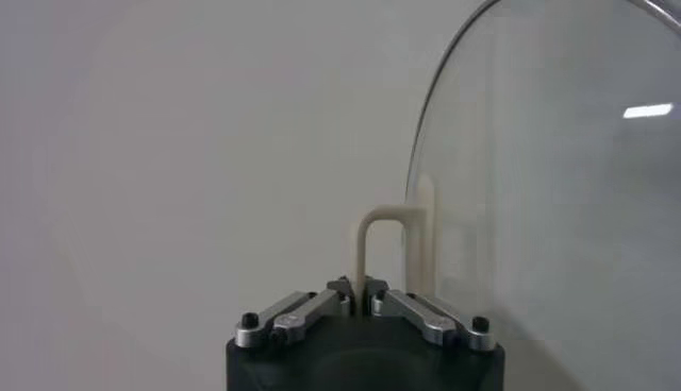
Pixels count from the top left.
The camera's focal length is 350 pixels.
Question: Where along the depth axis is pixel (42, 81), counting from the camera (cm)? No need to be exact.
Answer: Maybe 57 cm.

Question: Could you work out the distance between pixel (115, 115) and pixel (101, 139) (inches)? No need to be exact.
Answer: Roughly 2 in in a straight line.

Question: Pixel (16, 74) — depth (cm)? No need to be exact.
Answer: Somewhere near 58 cm.

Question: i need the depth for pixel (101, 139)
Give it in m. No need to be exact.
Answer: It's about 0.56 m away.

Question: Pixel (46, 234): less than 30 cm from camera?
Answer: no

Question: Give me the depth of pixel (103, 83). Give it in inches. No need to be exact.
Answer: Looks like 22 in.

